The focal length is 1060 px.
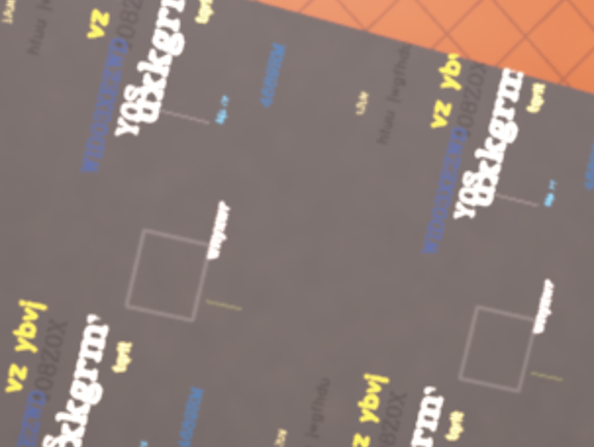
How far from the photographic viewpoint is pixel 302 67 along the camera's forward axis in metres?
0.18

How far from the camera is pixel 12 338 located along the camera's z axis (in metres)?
0.17

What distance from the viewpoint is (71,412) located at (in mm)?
175

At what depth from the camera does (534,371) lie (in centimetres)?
18.7

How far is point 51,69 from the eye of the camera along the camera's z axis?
0.563 ft

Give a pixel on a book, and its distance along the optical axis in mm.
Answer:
(320, 369), 181 mm

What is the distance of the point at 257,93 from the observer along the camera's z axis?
17.7 centimetres
